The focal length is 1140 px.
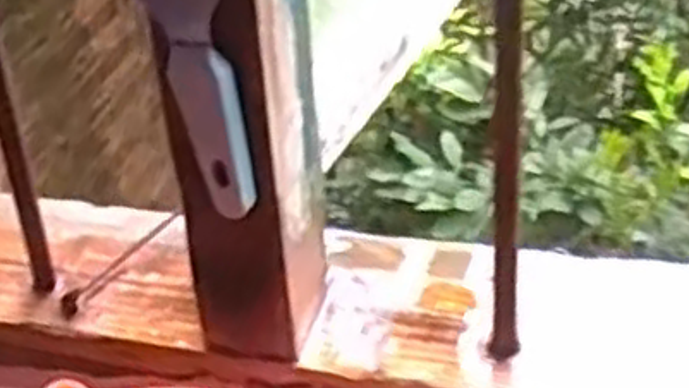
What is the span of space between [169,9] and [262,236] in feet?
0.40

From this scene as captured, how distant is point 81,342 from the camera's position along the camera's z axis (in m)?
0.62

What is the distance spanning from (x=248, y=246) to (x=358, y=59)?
0.852 feet

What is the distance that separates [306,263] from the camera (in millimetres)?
585

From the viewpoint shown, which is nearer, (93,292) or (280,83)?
(280,83)

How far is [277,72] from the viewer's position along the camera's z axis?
1.673ft

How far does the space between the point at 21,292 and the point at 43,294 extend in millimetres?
14

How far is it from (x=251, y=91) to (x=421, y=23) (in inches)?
14.24

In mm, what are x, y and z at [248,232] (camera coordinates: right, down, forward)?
(-46, 19, 543)

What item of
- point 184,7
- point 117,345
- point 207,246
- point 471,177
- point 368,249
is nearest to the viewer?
point 184,7

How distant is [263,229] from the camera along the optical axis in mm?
541

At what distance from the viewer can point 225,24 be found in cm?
48.6

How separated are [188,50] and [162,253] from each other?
0.20 metres

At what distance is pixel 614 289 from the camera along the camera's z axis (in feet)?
2.34

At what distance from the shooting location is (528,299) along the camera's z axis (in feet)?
2.26

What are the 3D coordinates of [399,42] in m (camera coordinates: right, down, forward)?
(0.039, -0.110, 0.823)

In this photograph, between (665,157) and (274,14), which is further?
(665,157)

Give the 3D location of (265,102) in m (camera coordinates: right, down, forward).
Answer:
(-0.035, -0.041, 0.508)

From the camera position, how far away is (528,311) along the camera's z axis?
67.5 cm

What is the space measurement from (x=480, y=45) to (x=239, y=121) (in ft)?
8.21

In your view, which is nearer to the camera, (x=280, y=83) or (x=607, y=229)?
(x=280, y=83)

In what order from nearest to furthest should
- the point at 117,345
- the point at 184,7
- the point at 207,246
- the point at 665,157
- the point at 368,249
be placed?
the point at 184,7 < the point at 207,246 < the point at 117,345 < the point at 368,249 < the point at 665,157

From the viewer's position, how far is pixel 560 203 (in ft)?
9.36
